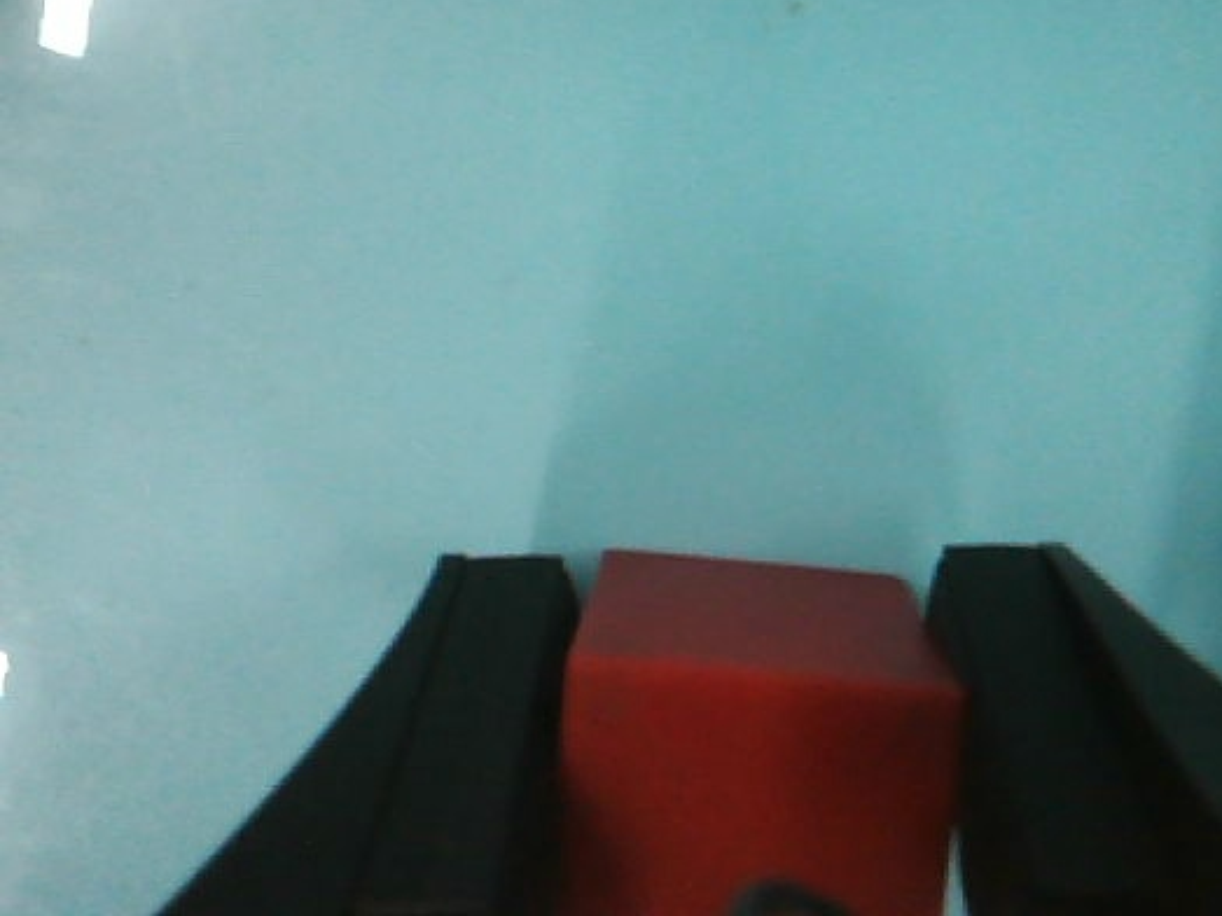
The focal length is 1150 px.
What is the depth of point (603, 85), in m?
0.138
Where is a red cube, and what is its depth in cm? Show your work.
Pixel: (760, 716)
Endpoints: (561, 733), (959, 733)
Apparent span = 959 - 561 = 398 px
Real span ≈ 3.4 cm
Distance = focal length * real span / apparent span = 1150 * 3.4 / 398 = 9.8 cm
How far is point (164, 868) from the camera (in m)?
0.139
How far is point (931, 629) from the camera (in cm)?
11.3
